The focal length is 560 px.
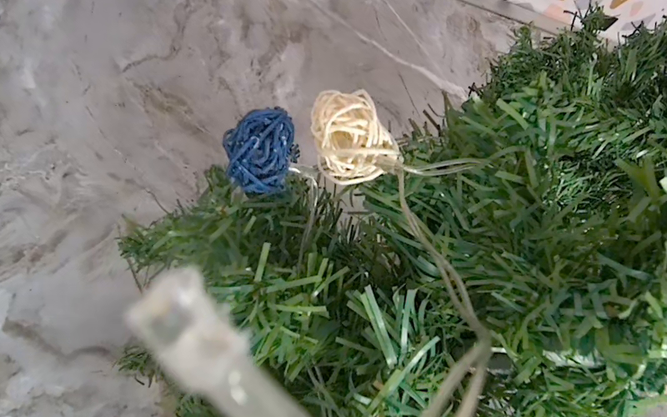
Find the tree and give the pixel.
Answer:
(560, 245)

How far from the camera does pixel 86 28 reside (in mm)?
461

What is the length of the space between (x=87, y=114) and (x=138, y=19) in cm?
9.3

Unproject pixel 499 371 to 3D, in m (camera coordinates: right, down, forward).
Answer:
(0.055, 0.051, 0.180)

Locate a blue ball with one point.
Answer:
(258, 152)

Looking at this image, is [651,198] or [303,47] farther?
[303,47]

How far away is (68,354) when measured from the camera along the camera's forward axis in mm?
398

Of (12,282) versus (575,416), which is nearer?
(575,416)

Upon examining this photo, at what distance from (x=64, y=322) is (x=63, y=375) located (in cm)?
3.5

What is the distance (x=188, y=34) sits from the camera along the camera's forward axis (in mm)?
502

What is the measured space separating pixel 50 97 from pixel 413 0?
397mm

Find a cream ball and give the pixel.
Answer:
(354, 136)

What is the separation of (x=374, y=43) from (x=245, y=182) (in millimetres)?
441

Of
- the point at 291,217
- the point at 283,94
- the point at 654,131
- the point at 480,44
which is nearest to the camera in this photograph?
the point at 291,217

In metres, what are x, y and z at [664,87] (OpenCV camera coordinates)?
(0.198, -0.066, 0.332)

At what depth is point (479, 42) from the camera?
689 millimetres

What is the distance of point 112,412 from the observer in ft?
1.320

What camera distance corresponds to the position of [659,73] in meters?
0.333

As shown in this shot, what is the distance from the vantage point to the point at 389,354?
0.173m

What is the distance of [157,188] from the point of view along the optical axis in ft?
1.500
